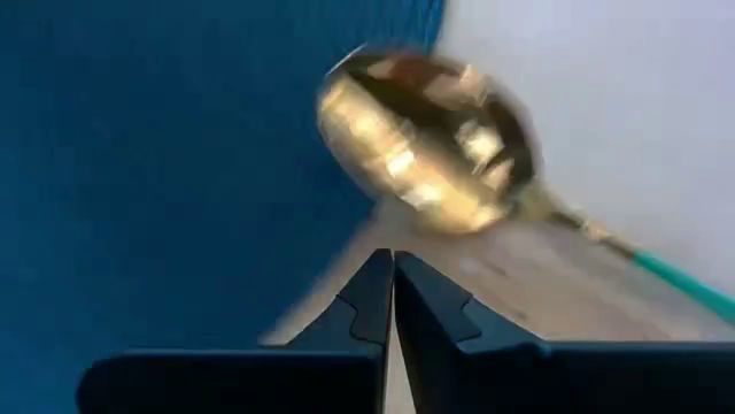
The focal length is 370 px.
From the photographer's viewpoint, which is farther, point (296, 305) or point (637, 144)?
point (296, 305)

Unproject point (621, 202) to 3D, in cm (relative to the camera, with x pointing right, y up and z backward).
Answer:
(7.5, 0.1, -10.8)

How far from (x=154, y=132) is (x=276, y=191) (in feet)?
0.185

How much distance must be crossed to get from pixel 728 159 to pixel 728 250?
25 millimetres

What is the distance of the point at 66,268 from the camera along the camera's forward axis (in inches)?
6.12

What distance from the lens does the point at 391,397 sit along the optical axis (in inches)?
5.04

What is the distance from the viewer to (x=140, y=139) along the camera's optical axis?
145 millimetres

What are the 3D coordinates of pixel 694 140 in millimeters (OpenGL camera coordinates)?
(92, 19, -103)

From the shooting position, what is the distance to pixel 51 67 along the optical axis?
15.4 cm

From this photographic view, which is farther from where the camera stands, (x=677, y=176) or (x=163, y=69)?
(x=163, y=69)

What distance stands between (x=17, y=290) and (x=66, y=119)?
7.9 centimetres

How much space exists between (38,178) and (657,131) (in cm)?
23.0

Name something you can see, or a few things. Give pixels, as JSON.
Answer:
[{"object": "gold spoon", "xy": [427, 124]}]

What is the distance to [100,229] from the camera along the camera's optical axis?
0.495 ft

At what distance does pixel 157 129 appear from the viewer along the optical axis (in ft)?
0.469

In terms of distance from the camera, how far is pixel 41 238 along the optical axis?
15.8cm

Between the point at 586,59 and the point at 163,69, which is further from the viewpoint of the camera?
the point at 163,69

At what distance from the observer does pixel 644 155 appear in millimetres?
106
